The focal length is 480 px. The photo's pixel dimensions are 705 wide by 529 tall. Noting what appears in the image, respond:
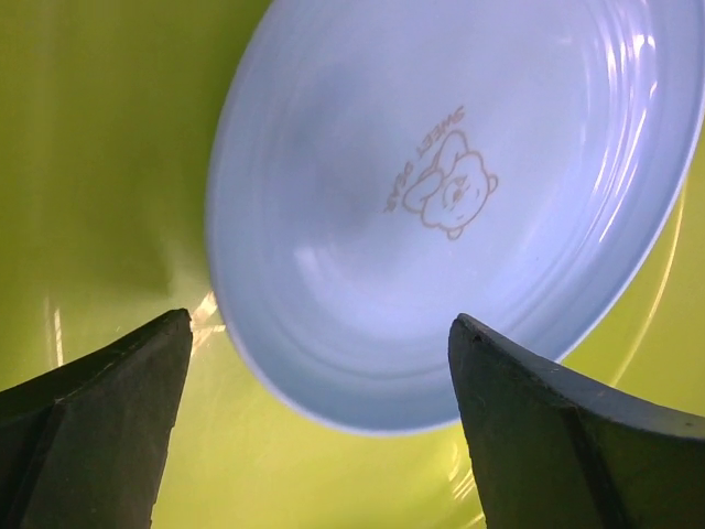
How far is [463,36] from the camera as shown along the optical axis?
15.8 cm

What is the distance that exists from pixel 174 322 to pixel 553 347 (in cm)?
17.2

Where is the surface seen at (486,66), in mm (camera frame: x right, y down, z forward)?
(46, -68, 168)

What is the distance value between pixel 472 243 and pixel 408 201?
0.130 feet

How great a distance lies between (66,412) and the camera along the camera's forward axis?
0.073 meters

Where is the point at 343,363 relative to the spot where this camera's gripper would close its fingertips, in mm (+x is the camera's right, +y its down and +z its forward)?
(8, 20, 39)

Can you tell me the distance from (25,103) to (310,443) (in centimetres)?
17.3

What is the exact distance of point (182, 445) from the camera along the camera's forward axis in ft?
0.602

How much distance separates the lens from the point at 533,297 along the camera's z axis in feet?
0.740

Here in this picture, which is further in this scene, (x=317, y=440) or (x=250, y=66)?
(x=317, y=440)

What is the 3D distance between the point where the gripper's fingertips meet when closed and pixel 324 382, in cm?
4.0

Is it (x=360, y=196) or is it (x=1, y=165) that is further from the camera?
(x=360, y=196)

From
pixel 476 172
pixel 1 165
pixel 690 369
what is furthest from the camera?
pixel 690 369

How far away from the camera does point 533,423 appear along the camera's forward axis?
0.307 ft

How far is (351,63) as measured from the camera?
0.142 metres

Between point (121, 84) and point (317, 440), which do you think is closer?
point (121, 84)

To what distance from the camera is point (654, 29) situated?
20.0 cm

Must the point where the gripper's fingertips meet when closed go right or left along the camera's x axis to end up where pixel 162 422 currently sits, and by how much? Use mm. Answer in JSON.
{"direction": "left", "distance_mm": 38}

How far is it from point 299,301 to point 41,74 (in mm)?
101

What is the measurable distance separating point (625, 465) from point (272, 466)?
0.176 meters

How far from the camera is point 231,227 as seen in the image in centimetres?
14.2

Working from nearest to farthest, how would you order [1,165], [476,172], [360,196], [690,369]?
[1,165] < [360,196] < [476,172] < [690,369]

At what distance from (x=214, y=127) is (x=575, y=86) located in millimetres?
143

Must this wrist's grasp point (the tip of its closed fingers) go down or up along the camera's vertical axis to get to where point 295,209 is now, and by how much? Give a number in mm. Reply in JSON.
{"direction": "up", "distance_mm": 37}

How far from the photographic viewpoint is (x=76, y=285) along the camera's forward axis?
5.39 inches

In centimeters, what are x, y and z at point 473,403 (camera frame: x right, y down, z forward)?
(3.2, 3.7, 12.8)

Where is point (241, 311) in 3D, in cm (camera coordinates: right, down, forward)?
(-3.6, 1.5, 15.1)
